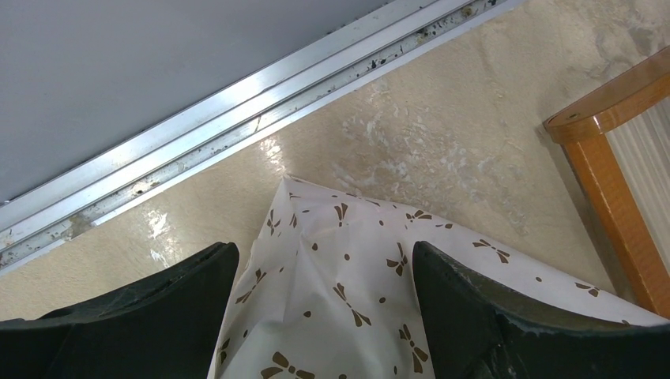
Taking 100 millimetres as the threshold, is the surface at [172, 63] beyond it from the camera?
Yes.
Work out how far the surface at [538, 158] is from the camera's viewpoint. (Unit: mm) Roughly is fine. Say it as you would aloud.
Two hundred four millimetres.
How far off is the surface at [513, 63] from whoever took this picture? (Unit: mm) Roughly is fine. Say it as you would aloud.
One hundred ninety-seven millimetres.
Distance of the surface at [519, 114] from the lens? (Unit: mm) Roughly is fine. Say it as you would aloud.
Two hundred millimetres.
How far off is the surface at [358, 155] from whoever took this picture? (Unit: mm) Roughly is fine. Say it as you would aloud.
One hundred ninety-five millimetres.
